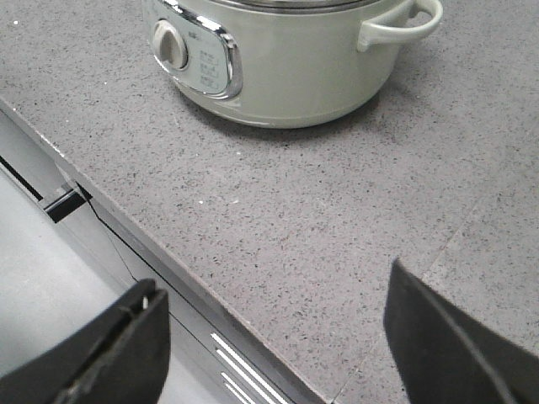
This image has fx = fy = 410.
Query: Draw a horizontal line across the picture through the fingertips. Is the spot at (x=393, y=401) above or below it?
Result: Below.
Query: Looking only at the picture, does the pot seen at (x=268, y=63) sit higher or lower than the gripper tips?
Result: Higher.
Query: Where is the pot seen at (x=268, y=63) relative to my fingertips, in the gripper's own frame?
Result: Left by 0.4cm, up by 5.1cm, forward by 23.8cm.
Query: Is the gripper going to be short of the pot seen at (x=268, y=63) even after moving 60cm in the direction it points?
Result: Nope.
